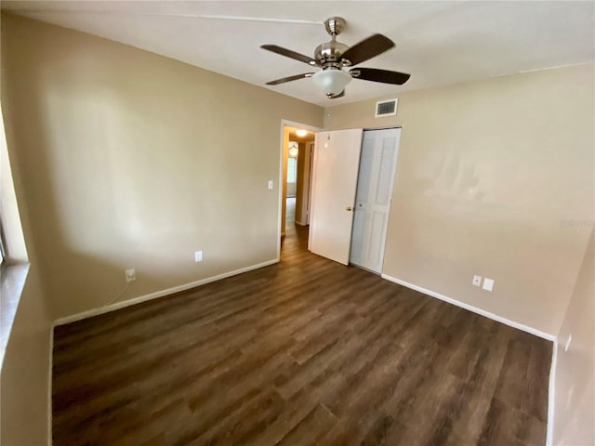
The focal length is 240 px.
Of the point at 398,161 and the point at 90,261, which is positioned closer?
the point at 90,261

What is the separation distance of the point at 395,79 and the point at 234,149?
1882 mm

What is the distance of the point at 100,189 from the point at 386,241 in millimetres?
3186

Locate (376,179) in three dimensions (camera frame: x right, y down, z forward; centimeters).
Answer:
(109, -60, 337)

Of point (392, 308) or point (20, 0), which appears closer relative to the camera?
point (20, 0)

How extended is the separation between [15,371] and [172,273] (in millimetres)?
1851

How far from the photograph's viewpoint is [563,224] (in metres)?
2.10

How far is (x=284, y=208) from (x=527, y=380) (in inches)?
162

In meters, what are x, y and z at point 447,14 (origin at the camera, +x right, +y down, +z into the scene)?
(0.91, -1.27, 1.48)

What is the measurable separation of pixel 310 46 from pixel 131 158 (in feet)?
6.00

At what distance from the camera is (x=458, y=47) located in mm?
1858

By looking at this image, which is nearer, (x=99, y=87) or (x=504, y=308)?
(x=99, y=87)

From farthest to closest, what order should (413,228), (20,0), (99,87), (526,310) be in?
(413,228) → (526,310) → (99,87) → (20,0)

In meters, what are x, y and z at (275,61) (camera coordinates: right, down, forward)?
(-0.20, -1.49, 2.24)

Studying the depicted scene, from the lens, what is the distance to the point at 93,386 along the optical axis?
156 centimetres

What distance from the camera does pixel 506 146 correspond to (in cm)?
230

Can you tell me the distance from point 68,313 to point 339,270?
299 cm

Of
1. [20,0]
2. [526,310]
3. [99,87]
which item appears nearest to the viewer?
[20,0]

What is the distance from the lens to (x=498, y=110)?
231 cm

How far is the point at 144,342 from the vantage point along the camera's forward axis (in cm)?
197

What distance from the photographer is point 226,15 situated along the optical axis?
1.60 metres

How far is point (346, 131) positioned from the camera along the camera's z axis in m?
3.46

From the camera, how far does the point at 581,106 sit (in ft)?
6.43
